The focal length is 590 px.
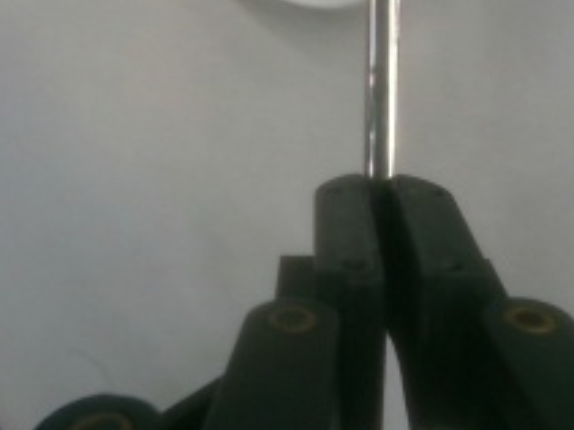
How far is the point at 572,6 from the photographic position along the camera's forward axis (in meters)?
0.170

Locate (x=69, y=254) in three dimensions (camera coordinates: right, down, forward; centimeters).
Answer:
(-6.1, 1.1, 17.2)

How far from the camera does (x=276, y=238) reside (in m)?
0.172

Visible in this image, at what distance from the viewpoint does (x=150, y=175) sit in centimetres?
17.1

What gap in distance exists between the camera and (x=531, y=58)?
0.561ft

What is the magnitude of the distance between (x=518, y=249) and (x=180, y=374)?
0.105 meters

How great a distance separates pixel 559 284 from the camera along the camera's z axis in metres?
0.174

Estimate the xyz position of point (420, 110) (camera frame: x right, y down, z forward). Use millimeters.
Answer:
(40, -31, 171)

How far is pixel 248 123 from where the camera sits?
0.561 ft

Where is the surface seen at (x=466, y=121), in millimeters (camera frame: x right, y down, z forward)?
(54, -28, 172)

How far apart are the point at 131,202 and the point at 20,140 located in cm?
3.6

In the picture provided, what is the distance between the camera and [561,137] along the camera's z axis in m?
0.172

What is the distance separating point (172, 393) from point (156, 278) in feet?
0.108

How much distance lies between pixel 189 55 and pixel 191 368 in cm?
9.0

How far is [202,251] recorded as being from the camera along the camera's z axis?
0.565ft

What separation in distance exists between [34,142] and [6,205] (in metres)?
0.019

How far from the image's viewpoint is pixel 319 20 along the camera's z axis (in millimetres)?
170
